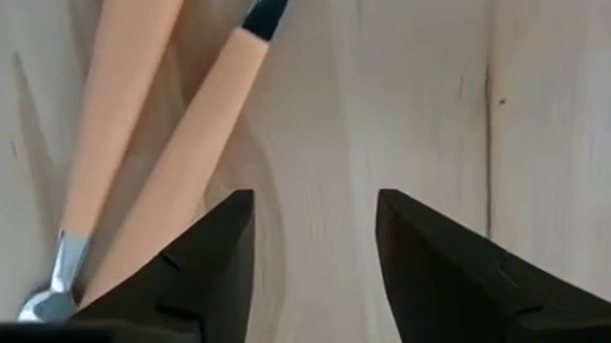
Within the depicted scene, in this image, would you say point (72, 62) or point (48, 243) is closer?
point (72, 62)

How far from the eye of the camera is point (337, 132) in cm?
14.6

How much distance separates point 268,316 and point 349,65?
8.5 cm

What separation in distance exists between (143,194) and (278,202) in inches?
1.57

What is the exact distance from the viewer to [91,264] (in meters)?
0.16

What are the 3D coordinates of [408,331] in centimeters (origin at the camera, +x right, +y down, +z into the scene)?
(1.8, 2.7, 9.3)

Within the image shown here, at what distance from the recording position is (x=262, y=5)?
0.428 feet

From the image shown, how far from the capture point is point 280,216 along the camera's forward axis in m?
0.16

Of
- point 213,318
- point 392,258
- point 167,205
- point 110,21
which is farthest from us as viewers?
point 167,205

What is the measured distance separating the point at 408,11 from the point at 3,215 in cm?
13.5

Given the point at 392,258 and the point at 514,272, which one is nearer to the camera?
the point at 514,272

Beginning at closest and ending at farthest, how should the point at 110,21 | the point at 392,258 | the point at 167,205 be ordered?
the point at 392,258
the point at 110,21
the point at 167,205

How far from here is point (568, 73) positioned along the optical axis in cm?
13.8

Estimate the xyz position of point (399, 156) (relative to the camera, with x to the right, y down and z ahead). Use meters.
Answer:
(0.026, -0.004, 0.148)

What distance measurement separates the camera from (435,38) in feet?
0.44

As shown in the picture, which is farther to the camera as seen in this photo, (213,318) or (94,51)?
(94,51)

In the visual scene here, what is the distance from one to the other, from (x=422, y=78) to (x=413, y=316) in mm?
71

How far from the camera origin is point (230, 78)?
0.441ft

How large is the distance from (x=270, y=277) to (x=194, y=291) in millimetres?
101

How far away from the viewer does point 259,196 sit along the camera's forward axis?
15.4cm

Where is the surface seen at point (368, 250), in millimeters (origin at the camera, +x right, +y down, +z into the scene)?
(19, 23, 160)

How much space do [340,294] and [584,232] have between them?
7.4 cm

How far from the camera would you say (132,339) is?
38 millimetres
